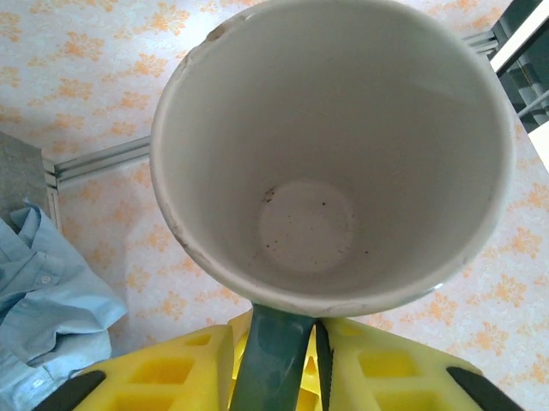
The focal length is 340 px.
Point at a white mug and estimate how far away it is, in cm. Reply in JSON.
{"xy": [332, 145], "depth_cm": 12.8}
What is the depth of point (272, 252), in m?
0.135
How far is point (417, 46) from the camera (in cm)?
8.5
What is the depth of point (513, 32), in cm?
191.7
